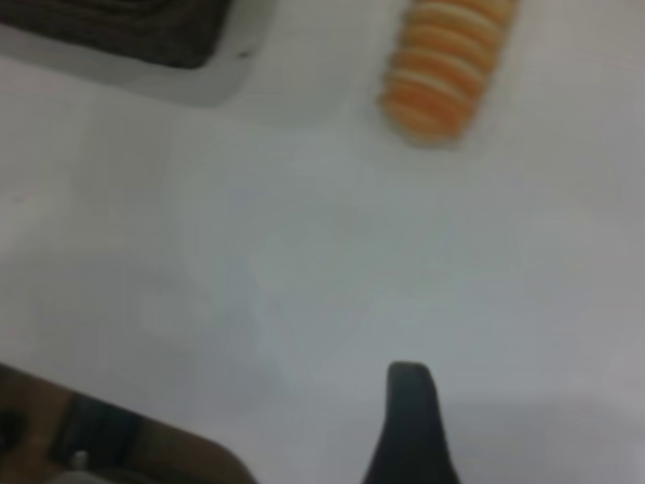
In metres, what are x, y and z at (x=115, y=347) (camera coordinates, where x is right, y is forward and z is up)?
(-0.129, 0.409, -0.066)

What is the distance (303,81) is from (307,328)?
164mm

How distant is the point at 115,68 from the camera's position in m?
0.457

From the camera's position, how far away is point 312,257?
15.96 inches

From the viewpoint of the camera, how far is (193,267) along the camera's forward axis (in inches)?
16.31

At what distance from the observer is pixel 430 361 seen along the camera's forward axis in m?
0.381

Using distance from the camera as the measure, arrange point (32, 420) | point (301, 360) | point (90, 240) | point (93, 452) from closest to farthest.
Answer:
point (301, 360)
point (90, 240)
point (93, 452)
point (32, 420)

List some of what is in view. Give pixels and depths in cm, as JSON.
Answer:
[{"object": "basket", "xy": [122, 24], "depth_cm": 36.0}]

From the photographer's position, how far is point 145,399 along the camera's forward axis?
0.398 meters

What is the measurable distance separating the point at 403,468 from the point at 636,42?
1.324 ft

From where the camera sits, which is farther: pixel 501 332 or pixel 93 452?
pixel 93 452

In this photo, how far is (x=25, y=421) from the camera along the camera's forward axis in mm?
1328

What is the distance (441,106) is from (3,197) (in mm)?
295

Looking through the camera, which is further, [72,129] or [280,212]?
[72,129]

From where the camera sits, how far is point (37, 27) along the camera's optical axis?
439 millimetres

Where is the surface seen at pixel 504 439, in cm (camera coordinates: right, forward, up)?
(10.0, 36.5, -10.8)

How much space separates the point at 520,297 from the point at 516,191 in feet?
0.212

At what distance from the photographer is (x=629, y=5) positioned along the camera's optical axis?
421 millimetres
